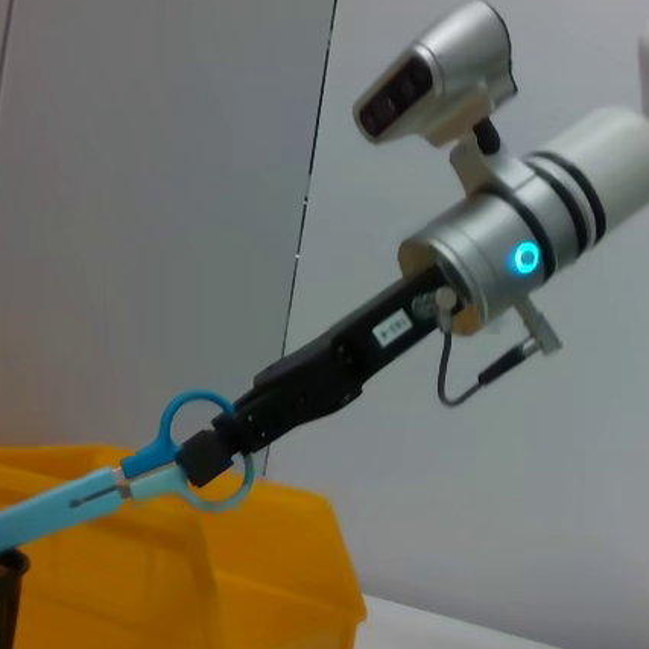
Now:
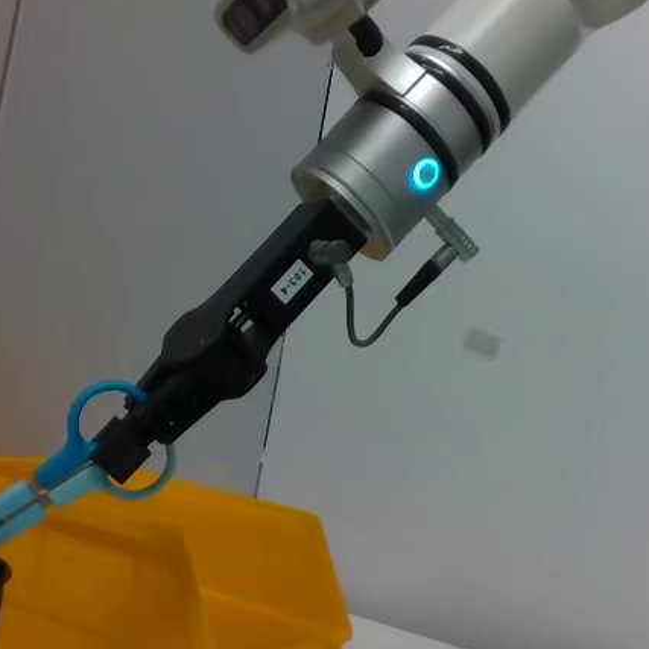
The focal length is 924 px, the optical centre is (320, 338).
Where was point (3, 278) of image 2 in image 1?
[8, 269]
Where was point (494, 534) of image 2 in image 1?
[503, 510]
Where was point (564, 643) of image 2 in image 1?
[575, 617]
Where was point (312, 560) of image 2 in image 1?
[325, 542]
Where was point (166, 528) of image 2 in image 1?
[180, 514]
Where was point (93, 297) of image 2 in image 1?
[98, 285]
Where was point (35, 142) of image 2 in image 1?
[35, 130]
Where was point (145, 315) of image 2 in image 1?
[149, 301]
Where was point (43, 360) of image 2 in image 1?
[50, 350]
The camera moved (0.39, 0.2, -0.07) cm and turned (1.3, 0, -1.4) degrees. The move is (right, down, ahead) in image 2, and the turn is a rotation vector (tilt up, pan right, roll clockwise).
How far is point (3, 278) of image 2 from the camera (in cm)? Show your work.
Same point in image 1: (8, 269)
Lens distortion: small
Corrected for the turn = (8, 269) rotated by (-1.3, 0, 1.4) degrees = (10, 282)
Parallax in x = 10 - 3 = 7 px, too small to triangulate
Depth ~ 58.0 cm
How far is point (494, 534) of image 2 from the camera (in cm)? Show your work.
Same point in image 1: (503, 510)
Lens distortion: small
Corrected for the turn = (503, 510) rotated by (-1.3, 0, 1.4) degrees = (499, 536)
Parallax in x = 499 - 494 = 5 px, too small to triangulate
Depth ~ 81.4 cm
